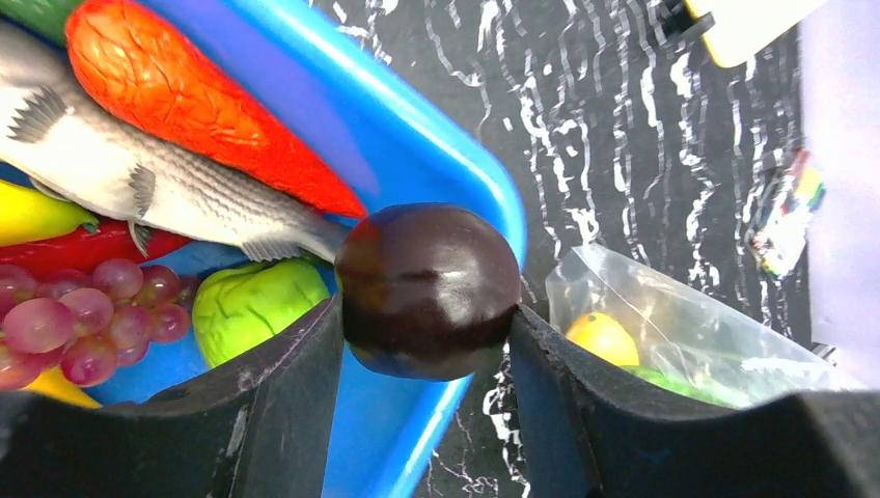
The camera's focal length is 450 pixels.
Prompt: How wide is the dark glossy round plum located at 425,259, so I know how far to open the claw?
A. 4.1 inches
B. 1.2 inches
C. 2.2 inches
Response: C

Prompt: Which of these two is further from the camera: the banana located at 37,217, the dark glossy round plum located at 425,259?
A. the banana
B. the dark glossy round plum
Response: A

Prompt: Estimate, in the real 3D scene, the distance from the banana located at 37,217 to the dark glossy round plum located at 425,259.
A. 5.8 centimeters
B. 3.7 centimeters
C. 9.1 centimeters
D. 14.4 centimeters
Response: D

